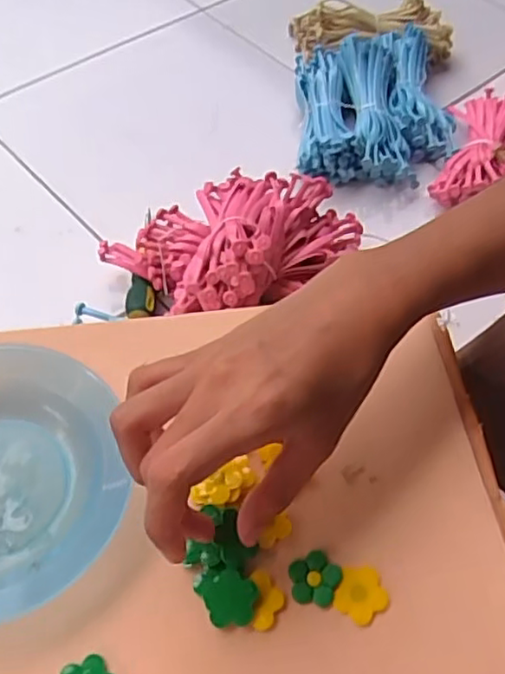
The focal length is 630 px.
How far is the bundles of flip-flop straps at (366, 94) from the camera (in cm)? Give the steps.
Edge pixels: (302, 120), (455, 121)
Physical span ≈ 19.8 cm
Apparent span = √((455 − 302)² + (121 − 120)²) = 153 px
Depth = focal length × physical span ÷ apparent span = 630 × 19.8 ÷ 153 = 81.5 cm
